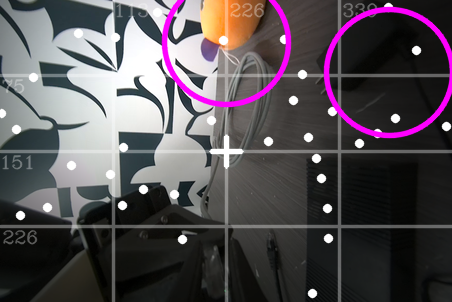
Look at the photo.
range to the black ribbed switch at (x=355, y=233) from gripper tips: 11 cm.
